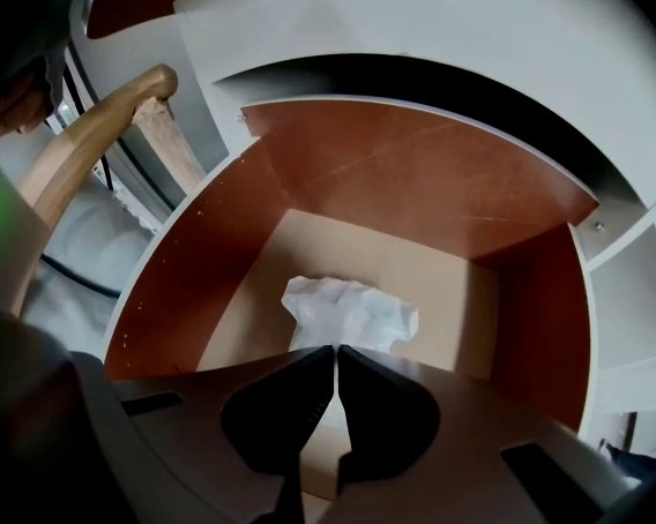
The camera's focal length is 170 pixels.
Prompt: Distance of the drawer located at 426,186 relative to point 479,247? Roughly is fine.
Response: 0.09 m

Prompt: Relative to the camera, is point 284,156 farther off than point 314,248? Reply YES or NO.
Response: NO

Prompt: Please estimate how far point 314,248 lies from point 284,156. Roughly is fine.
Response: 0.10 m

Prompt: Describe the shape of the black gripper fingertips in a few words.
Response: Broad and rounded, tapering inward

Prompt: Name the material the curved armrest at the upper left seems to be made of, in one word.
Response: Wood

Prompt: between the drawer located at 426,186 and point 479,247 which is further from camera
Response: point 479,247

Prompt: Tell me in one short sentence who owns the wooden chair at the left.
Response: The photo can't show who owns it.

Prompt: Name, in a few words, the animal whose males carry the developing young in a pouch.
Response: The seahorse

